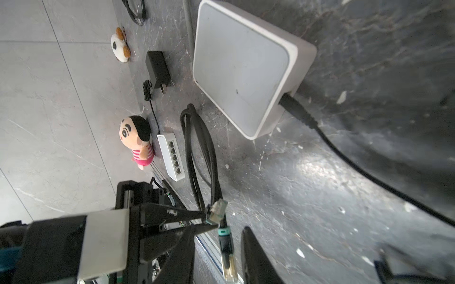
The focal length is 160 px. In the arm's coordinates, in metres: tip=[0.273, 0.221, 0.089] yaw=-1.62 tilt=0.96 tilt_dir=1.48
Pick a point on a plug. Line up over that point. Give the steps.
Plug: at (228, 256)
Going straight down, the gripper lands at: (291, 182)
Error right in the picture ≈ -0.014 m
Error up in the picture ≈ -0.061 m
Picture right, in the arm's axes = (cos(yaw), sin(yaw)) = (cos(-1.62), sin(-1.62)) = (-0.049, -0.999)
Picture up, in the arm's axes = (-sin(yaw), cos(yaw)) = (0.999, -0.049)
Move = error right × picture right + error up × picture up = -0.014 × (-0.049, -0.999) + (-0.061) × (0.999, -0.049) = (-0.060, 0.017) m
New position = tip + move = (0.273, 0.221) + (-0.060, 0.017) = (0.213, 0.238) m
Distance to move = √((-0.060)² + 0.017²) = 0.062 m
Lined up already (within 0.02 m)? 0.062 ≥ 0.02, so no
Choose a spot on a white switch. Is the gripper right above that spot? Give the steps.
White switch: at (171, 157)
Going straight down, the gripper lands at: (291, 182)
Error right in the picture ≈ -0.257 m
Error up in the picture ≈ -0.091 m, after correcting for the viewing angle (in raw pixels, the point is above the landing spot)
Picture right, in the arm's axes = (cos(yaw), sin(yaw)) = (cos(-1.62), sin(-1.62)) = (-0.049, -0.999)
Picture up, in the arm's axes = (-sin(yaw), cos(yaw)) = (0.999, -0.049)
Move = error right × picture right + error up × picture up = -0.257 × (-0.049, -0.999) + (-0.091) × (0.999, -0.049) = (-0.078, 0.261) m
New position = tip + move = (0.273, 0.221) + (-0.078, 0.261) = (0.195, 0.482) m
Distance to move = √((-0.078)² + 0.261²) = 0.272 m
Lined up (within 0.02 m)? 0.272 ≥ 0.02, so no
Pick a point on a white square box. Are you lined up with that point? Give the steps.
White square box: at (245, 66)
Going straight down, the gripper lands at: (291, 182)
Error right in the picture ≈ -0.035 m
Error up in the picture ≈ 0.084 m
Picture right, in the arm's axes = (cos(yaw), sin(yaw)) = (cos(-1.62), sin(-1.62)) = (-0.049, -0.999)
Picture up, in the arm's axes = (-sin(yaw), cos(yaw)) = (0.999, -0.049)
Move = error right × picture right + error up × picture up = -0.035 × (-0.049, -0.999) + 0.084 × (0.999, -0.049) = (0.086, 0.031) m
New position = tip + move = (0.273, 0.221) + (0.086, 0.031) = (0.359, 0.252) m
Distance to move = √(0.086² + 0.031²) = 0.091 m
Lined up (within 0.02 m)? 0.091 ≥ 0.02, so no
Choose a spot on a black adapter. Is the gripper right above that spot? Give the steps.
Black adapter: at (158, 68)
Going straight down, the gripper lands at: (291, 182)
Error right in the picture ≈ -0.251 m
Error up in the picture ≈ 0.080 m
Picture right, in the arm's axes = (cos(yaw), sin(yaw)) = (cos(-1.62), sin(-1.62)) = (-0.049, -0.999)
Picture up, in the arm's axes = (-sin(yaw), cos(yaw)) = (0.999, -0.049)
Move = error right × picture right + error up × picture up = -0.251 × (-0.049, -0.999) + 0.080 × (0.999, -0.049) = (0.092, 0.247) m
New position = tip + move = (0.273, 0.221) + (0.092, 0.247) = (0.365, 0.468) m
Distance to move = √(0.092² + 0.247²) = 0.264 m
Lined up (within 0.02 m)? 0.264 ≥ 0.02, so no
